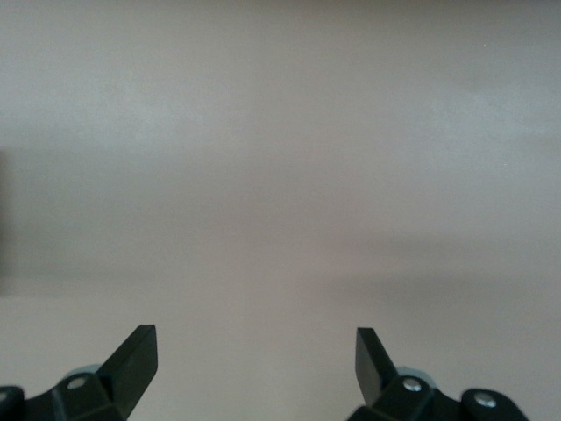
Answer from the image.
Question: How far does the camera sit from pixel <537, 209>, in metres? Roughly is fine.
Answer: Approximately 0.57 m

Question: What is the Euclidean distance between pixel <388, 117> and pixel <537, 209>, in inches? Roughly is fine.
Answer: Approximately 12 in

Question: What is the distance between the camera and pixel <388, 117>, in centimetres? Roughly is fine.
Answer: Approximately 54 cm

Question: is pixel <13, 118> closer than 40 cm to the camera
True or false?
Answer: False

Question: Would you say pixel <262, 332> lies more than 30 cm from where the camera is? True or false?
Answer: True

